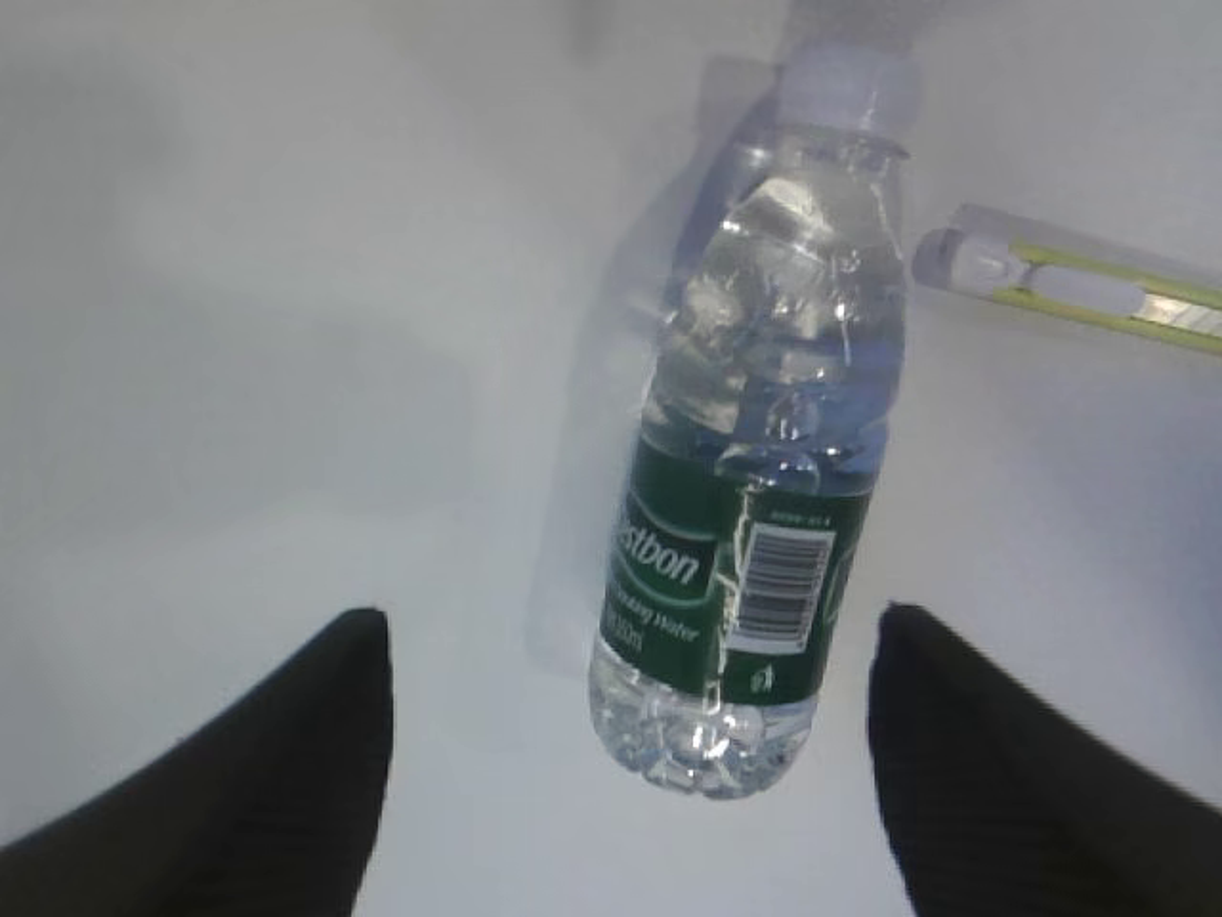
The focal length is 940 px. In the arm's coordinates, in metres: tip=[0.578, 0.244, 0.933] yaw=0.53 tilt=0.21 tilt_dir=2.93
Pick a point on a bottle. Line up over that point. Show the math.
Bottle: pixel (760, 444)
Spot straight below the gripper: (692, 465)
Offset right in the picture ≈ 0.016 m
Offset up in the picture ≈ 0.006 m
Picture right, in the arm's axes = (cos(yaw), sin(yaw)) = (cos(0.53), sin(0.53)) = (0.863, 0.506)
Picture up, in the arm's axes = (-sin(yaw), cos(yaw)) = (-0.506, 0.863)
Move = offset right × picture right + offset up × picture up = 0.016 × (0.863, 0.506) + 0.006 × (-0.506, 0.863) = (0.011, 0.013) m
Target = tip + move = (0.578, 0.244) + (0.011, 0.013) = (0.589, 0.257) m
Length of the move = √(0.011² + 0.013²) = 0.017 m
Lined up before moving (within 0.02 m)? 0.017 < 0.02, so yes
